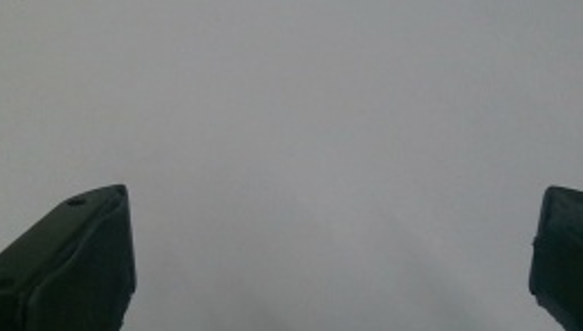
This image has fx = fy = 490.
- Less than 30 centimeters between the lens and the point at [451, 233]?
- yes
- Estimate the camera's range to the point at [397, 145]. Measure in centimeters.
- The point at [397, 145] sits about 19.4 centimeters away.
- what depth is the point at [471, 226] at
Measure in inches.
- 6.9 inches.
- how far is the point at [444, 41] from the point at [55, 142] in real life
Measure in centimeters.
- About 18.9 centimeters, straight-line.
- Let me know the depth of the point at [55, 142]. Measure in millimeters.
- Maybe 159 millimeters.
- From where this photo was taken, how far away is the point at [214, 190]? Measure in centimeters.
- The point at [214, 190] sits about 16.1 centimeters away.
